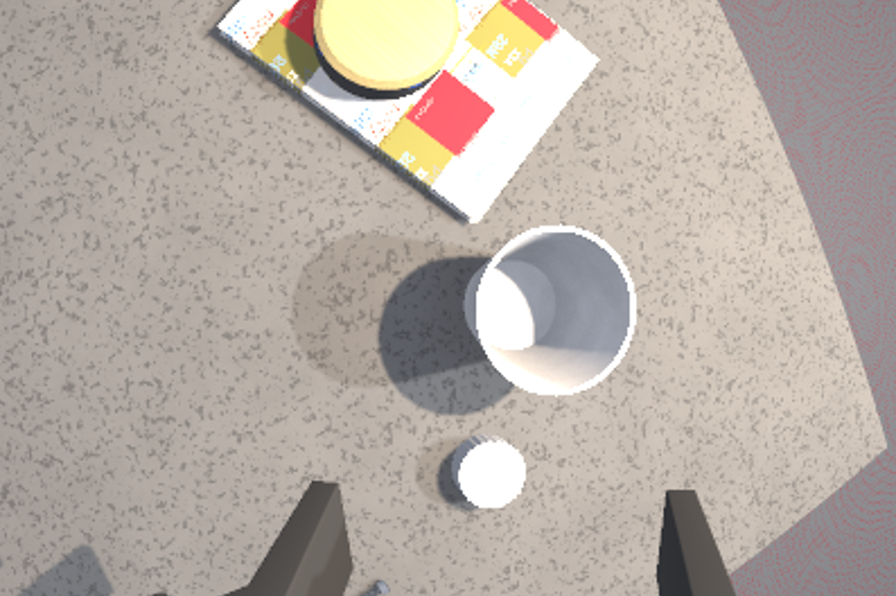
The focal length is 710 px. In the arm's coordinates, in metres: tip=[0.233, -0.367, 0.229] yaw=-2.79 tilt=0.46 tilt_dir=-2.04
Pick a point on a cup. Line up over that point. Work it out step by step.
Cup: pixel (554, 310)
Spot straight below the gripper: (368, 365)
Gap right in the image ≈ 0.120 m
Gap up in the image ≈ 0.034 m
Image right, in the arm's axes = (cos(yaw), sin(yaw)) = (cos(-2.79), sin(-2.79)) = (-0.939, -0.344)
Image up, in the arm's axes = (-sin(yaw), cos(yaw)) = (0.344, -0.939)
Move = gap right × image right + gap up × image up = 0.120 × (-0.939, -0.344) + 0.034 × (0.344, -0.939) = (-0.101, -0.073) m
New position = tip + move = (0.233, -0.367) + (-0.101, -0.073) = (0.132, -0.440) m
Distance to move = √((-0.101)² + (-0.073)²) = 0.125 m
Lined up to begin with (within 0.02 m)? 0.125 ≥ 0.02, so no
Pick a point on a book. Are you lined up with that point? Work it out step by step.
Book: pixel (472, 95)
Spot straight below the gripper: (368, 365)
Gap right in the image ≈ 0.062 m
Gap up in the image ≈ 0.168 m
Image right, in the arm's axes = (cos(yaw), sin(yaw)) = (cos(-2.79), sin(-2.79)) = (-0.939, -0.344)
Image up, in the arm's axes = (-sin(yaw), cos(yaw)) = (0.344, -0.939)
Move = gap right × image right + gap up × image up = 0.062 × (-0.939, -0.344) + 0.168 × (0.344, -0.939) = (0.000, -0.179) m
New position = tip + move = (0.233, -0.367) + (0.000, -0.179) = (0.233, -0.546) m
Distance to move = √(0.000² + (-0.179)²) = 0.179 m
Lined up (within 0.02 m)? 0.179 ≥ 0.02, so no
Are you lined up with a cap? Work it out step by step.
Cap: pixel (488, 470)
Spot straight below the gripper: (368, 365)
Gap right in the image ≈ 0.071 m
Gap up in the image ≈ -0.064 m
Image right, in the arm's axes = (cos(yaw), sin(yaw)) = (cos(-2.79), sin(-2.79)) = (-0.939, -0.344)
Image up, in the arm's axes = (-sin(yaw), cos(yaw)) = (0.344, -0.939)
Move = gap right × image right + gap up × image up = 0.071 × (-0.939, -0.344) + (-0.064) × (0.344, -0.939) = (-0.089, 0.036) m
New position = tip + move = (0.233, -0.367) + (-0.089, 0.036) = (0.144, -0.331) m
Distance to move = √((-0.089)² + 0.036²) = 0.096 m
Lined up (within 0.02 m)? 0.096 ≥ 0.02, so no
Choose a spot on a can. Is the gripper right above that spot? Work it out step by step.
Can: pixel (384, 28)
Spot straight below the gripper: (368, 365)
Gap right in the image ≈ 0.000 m
Gap up in the image ≈ 0.196 m
Image right, in the arm's axes = (cos(yaw), sin(yaw)) = (cos(-2.79), sin(-2.79)) = (-0.939, -0.344)
Image up, in the arm's axes = (-sin(yaw), cos(yaw)) = (0.344, -0.939)
Move = gap right × image right + gap up × image up = 0.000 × (-0.939, -0.344) + 0.196 × (0.344, -0.939) = (0.067, -0.184) m
New position = tip + move = (0.233, -0.367) + (0.067, -0.184) = (0.300, -0.551) m
Distance to move = √(0.067² + (-0.184)²) = 0.196 m
Lined up (within 0.02 m)? 0.196 ≥ 0.02, so no
